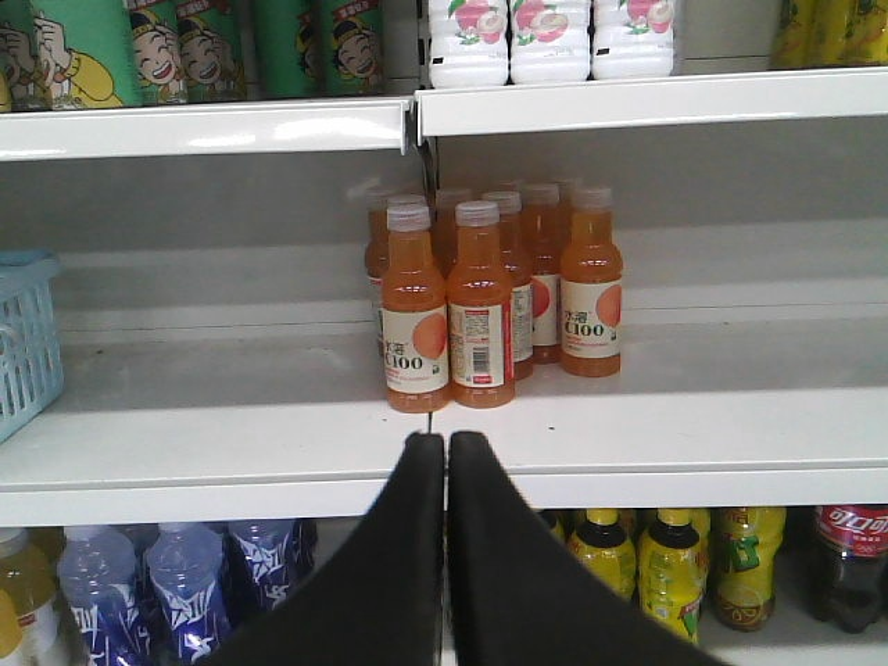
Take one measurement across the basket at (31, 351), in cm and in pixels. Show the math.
Real span ≈ 16.8 cm
Endpoints: (31, 251), (31, 418)
Span in pixels = 418 - 251 = 167 px
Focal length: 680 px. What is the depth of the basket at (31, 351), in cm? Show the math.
Depth = focal length · real span / span in pixels = 680 · 16.8 / 167 = 68.4 cm
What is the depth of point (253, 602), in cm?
77.2
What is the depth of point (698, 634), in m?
0.764
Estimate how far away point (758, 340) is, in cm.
80.0
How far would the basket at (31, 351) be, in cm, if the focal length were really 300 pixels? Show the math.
Depth = focal length · real span / span in pixels = 300 · 16.8 / 167 = 30.2 cm
